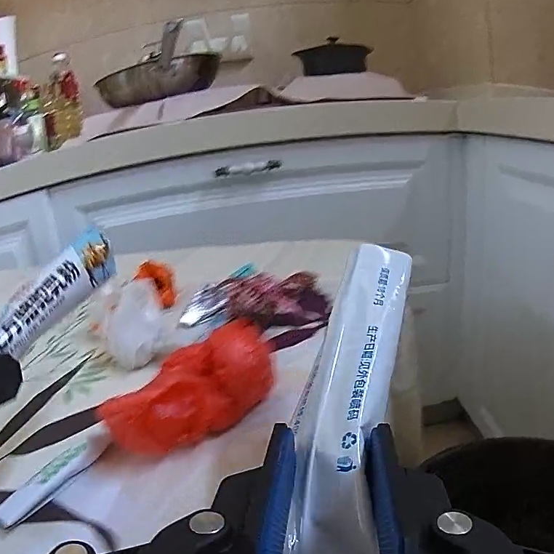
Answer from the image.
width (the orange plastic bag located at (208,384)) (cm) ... 4.4
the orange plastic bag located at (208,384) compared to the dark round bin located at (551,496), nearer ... orange plastic bag
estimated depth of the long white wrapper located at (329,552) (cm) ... 10.3
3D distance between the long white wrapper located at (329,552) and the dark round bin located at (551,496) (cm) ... 42.1
